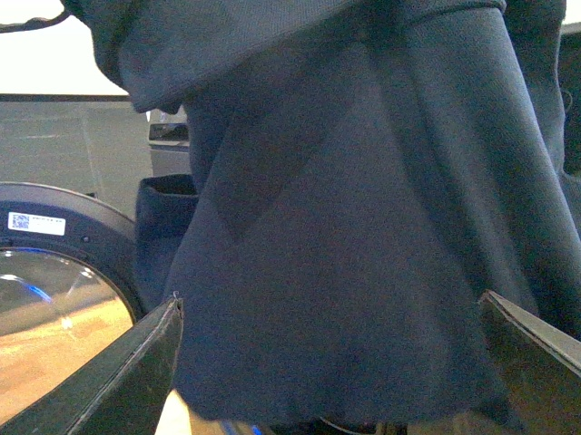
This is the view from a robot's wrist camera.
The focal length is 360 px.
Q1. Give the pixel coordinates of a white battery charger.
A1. not in frame

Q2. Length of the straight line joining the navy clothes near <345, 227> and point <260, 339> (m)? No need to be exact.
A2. 0.07

